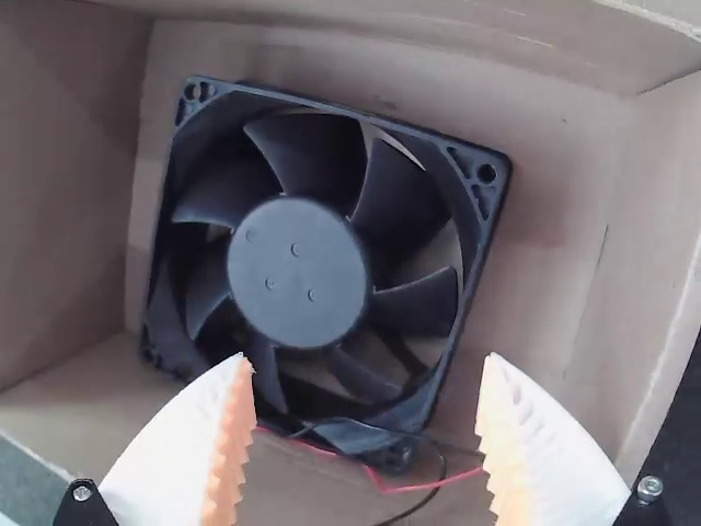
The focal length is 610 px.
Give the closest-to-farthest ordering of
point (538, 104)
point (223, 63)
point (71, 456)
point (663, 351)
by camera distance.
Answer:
point (663, 351) → point (71, 456) → point (538, 104) → point (223, 63)

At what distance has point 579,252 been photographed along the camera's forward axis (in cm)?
16.6

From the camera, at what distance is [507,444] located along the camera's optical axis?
0.372 feet

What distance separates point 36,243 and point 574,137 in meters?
0.16

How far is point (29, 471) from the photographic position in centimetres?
27.5

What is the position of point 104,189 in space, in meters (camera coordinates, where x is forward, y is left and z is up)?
(0.188, 0.087, 0.030)

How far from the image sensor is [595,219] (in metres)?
0.16

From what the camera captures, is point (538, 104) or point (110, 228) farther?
point (110, 228)

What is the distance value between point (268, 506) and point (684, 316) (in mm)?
114

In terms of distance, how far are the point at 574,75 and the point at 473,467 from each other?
123 millimetres

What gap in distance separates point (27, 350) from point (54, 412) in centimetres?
2.4

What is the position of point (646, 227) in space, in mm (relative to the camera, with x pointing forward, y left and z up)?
(117, -62, 11)

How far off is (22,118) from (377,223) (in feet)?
0.35

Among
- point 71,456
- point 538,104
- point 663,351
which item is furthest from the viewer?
point 538,104

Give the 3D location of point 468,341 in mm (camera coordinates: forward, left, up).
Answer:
(183, -34, -20)

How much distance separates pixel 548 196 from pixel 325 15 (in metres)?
0.08

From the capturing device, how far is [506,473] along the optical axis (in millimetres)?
109

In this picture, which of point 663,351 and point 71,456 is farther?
point 71,456

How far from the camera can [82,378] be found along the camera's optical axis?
17.9 centimetres

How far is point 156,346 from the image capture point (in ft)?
0.59

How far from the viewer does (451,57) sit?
0.16m

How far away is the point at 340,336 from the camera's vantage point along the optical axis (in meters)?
0.16

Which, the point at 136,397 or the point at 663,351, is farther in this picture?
the point at 136,397
